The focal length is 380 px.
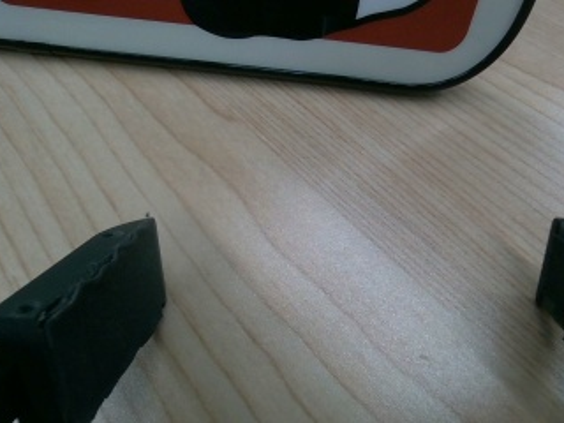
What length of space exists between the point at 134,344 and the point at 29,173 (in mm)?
73

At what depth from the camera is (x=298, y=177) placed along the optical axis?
0.111m

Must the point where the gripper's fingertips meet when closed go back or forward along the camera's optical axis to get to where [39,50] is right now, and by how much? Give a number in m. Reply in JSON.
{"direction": "forward", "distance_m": 0.026}

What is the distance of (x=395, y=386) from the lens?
85 mm

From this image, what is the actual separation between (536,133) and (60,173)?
14.4 cm

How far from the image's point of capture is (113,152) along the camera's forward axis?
0.120 m

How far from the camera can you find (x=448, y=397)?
82mm

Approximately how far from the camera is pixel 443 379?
3.31 inches

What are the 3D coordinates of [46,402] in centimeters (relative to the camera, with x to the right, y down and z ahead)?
(-3.2, 2.6, 5.6)

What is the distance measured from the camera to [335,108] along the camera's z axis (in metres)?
0.121

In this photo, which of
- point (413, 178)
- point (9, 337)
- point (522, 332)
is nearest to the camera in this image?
point (9, 337)

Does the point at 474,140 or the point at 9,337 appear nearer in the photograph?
the point at 9,337

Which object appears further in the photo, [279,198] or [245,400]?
[279,198]

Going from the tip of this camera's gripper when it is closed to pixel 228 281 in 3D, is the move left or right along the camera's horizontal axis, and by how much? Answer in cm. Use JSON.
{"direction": "left", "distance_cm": 3.3}

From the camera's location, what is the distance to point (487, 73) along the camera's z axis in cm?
12.3

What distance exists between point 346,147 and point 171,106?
5.8cm

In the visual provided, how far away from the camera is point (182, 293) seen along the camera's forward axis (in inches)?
3.90

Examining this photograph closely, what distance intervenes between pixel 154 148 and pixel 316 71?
0.182 feet

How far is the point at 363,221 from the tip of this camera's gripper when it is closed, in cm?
0.9

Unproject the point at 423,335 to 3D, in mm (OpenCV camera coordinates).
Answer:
(34, 30, 89)

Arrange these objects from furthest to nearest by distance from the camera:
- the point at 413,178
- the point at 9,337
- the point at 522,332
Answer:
the point at 413,178 > the point at 522,332 > the point at 9,337

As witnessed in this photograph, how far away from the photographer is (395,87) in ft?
0.388

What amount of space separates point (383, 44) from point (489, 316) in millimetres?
80

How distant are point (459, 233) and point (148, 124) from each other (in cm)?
9.8

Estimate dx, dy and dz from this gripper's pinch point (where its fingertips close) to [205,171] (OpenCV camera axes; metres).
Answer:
(-0.042, -0.018, 0.004)

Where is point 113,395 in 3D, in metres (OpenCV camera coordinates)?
(-0.037, 0.041, 0.089)
